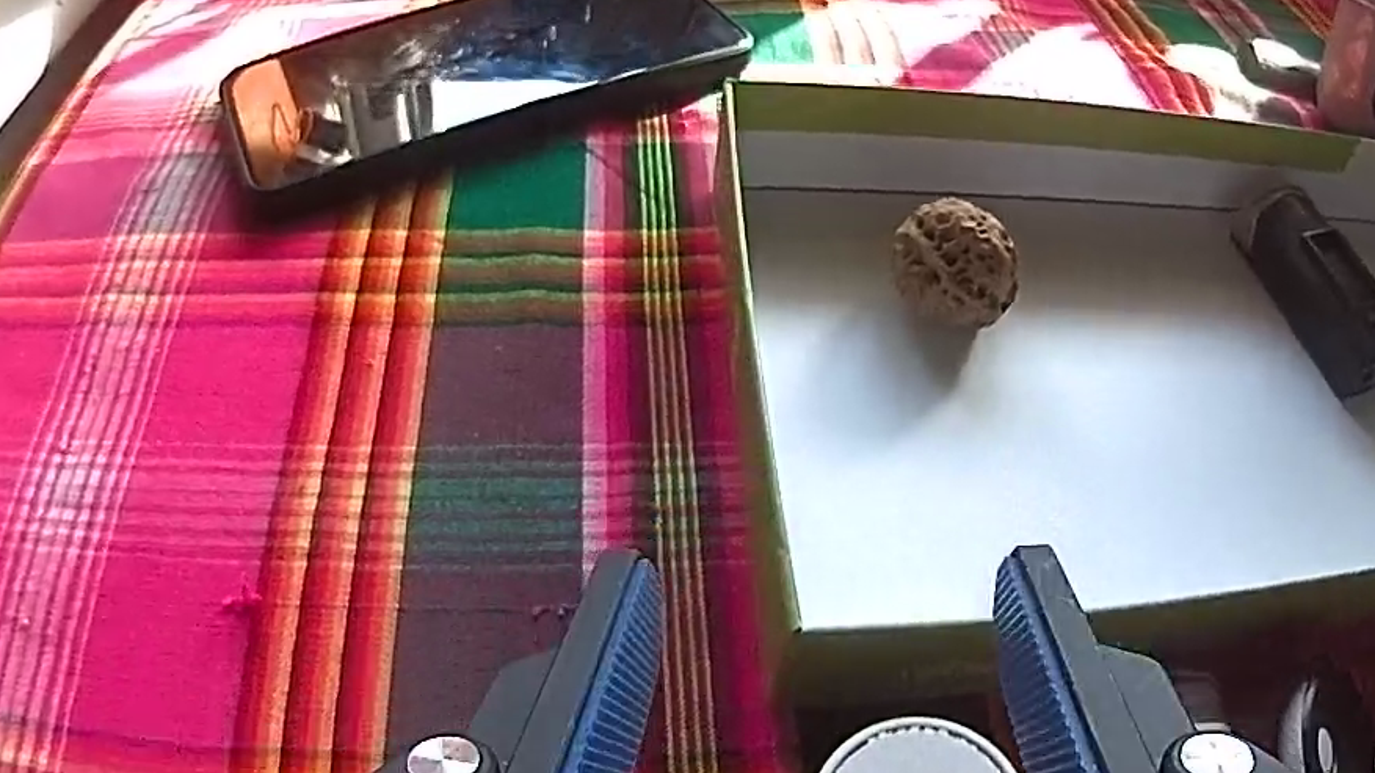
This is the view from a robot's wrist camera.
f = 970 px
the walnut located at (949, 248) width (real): 29 millimeters
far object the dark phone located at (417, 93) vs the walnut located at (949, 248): the dark phone
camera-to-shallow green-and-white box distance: 226 millimeters
